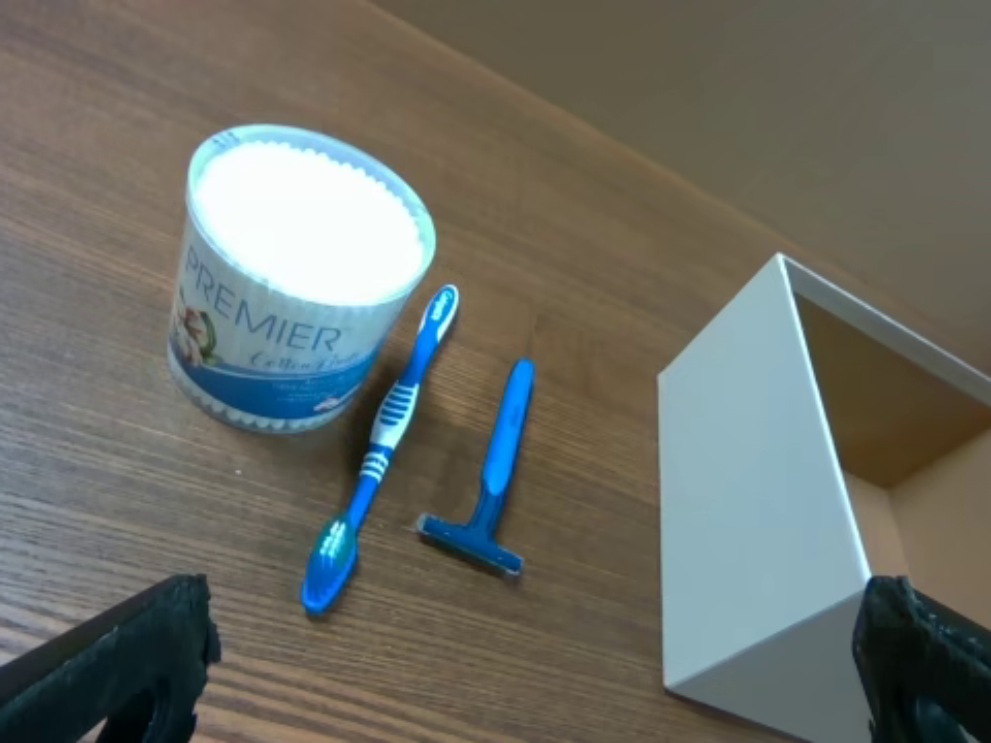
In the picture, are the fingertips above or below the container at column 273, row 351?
below
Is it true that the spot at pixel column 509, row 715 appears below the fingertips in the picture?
yes
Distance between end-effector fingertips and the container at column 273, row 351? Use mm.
154 mm
